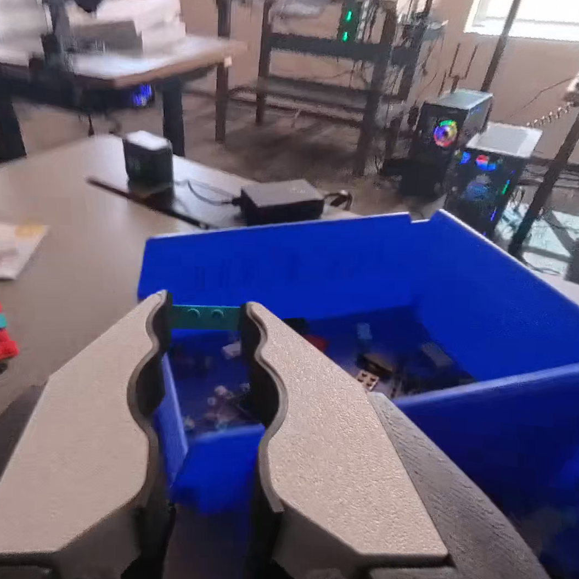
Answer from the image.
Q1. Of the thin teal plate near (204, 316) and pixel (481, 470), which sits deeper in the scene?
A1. Pixel (481, 470).

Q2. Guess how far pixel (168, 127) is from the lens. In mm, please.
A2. About 1649 millimeters.

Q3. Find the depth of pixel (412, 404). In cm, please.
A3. About 24.4 centimeters.

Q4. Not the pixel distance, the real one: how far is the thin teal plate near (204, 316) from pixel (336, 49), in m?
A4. About 3.247 meters.

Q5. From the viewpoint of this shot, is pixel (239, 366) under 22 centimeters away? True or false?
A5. False.

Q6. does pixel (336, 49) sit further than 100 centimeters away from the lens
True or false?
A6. True.

